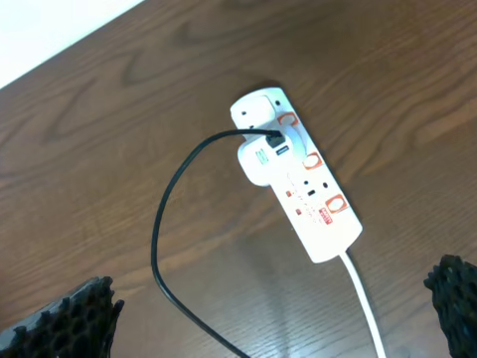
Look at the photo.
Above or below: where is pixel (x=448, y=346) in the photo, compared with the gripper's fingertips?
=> Below.
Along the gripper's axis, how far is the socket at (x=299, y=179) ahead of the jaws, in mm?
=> 255 mm.
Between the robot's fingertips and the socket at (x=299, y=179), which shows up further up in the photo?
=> The socket at (x=299, y=179).
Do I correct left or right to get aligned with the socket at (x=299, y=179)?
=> Right.
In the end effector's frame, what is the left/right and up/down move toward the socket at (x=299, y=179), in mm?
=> Right: 42 mm, then down: 80 mm.
